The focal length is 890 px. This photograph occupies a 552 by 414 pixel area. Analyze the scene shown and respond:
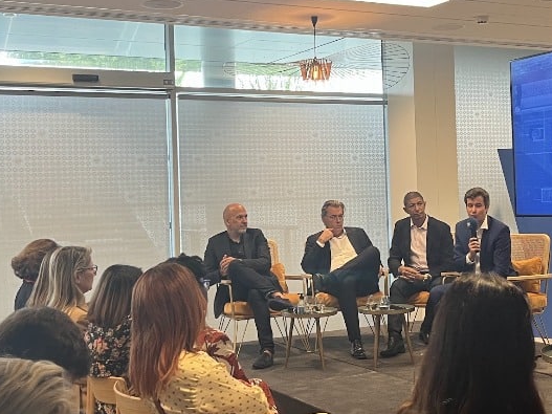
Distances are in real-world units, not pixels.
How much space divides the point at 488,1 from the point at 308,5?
1383 millimetres

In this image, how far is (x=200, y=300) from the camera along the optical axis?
3.19 metres

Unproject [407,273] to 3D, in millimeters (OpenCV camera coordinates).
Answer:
(1146, 572, 7618)

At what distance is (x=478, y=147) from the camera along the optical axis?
9.69 m

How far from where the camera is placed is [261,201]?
8842mm

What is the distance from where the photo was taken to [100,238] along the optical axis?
8137mm

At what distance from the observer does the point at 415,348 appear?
798 centimetres

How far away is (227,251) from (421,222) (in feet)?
5.77

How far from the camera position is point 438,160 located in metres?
9.23

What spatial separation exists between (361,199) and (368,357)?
2.31 meters

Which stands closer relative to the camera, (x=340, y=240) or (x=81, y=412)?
(x=81, y=412)

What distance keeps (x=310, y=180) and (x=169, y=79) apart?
1.78 meters

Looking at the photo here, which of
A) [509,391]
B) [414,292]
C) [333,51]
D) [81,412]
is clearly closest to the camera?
[509,391]

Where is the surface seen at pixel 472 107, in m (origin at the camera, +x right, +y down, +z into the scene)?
(2.17, -1.10, 9.65)

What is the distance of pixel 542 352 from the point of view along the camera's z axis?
4.47 metres

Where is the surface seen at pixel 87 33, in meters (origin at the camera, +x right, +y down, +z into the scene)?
(-1.67, -1.55, 8.10)

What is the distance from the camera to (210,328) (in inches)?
137

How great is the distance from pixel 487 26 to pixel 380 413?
12.6 feet

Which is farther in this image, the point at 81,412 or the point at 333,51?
the point at 333,51

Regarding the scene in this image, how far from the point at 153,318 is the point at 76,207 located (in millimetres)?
5160

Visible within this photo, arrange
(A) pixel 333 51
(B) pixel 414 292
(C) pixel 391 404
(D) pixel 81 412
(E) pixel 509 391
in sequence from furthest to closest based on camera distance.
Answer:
(A) pixel 333 51
(B) pixel 414 292
(C) pixel 391 404
(D) pixel 81 412
(E) pixel 509 391

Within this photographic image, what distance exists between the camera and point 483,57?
9.62 metres
